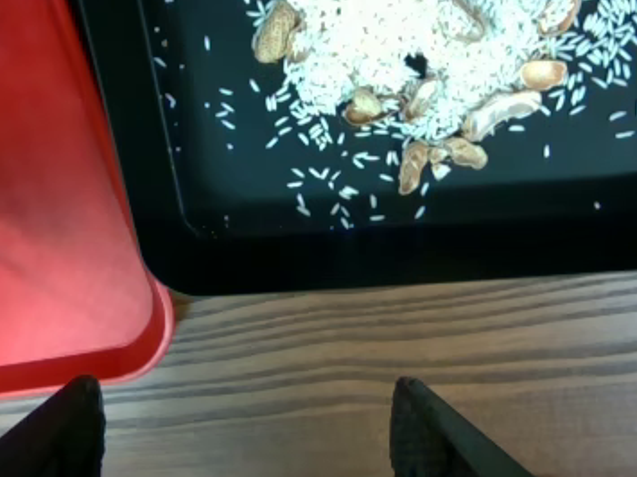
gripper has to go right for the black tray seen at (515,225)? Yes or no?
yes
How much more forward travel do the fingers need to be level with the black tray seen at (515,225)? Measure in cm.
It's 16.3 centimetres.
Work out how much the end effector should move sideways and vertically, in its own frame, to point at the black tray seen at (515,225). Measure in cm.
Go 12.2 centimetres right and 5.3 centimetres down.
